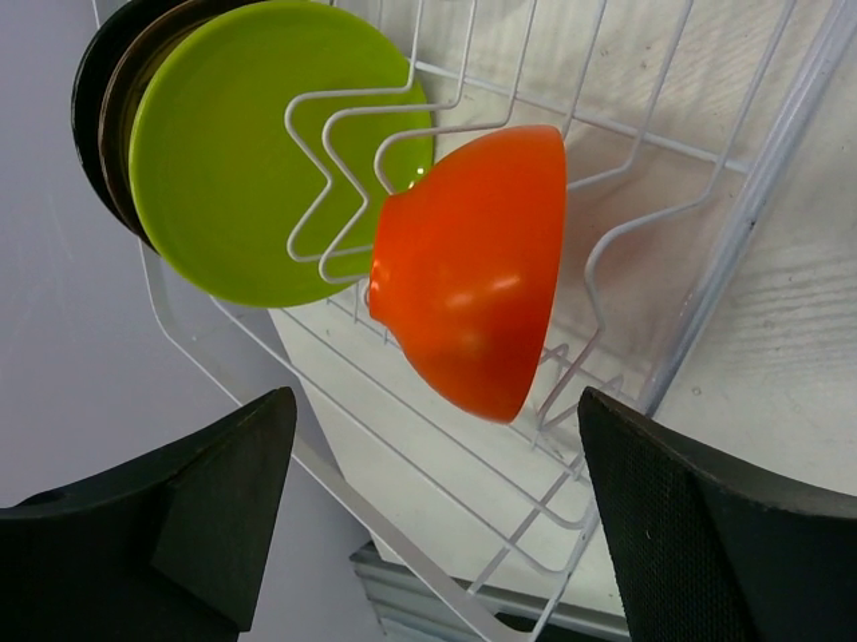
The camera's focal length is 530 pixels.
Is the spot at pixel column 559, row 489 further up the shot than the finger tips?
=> no
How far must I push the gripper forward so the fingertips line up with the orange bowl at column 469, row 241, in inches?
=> 1.6 inches
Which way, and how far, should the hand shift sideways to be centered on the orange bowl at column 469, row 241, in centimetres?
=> 1.0 centimetres right
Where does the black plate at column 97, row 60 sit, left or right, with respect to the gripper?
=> left
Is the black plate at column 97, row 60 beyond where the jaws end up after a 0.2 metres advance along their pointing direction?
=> no
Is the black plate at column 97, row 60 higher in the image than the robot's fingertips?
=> yes
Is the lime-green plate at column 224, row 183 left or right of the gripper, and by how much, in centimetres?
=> 9.6 centimetres left
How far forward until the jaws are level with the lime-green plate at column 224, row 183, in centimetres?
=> 12.0 centimetres
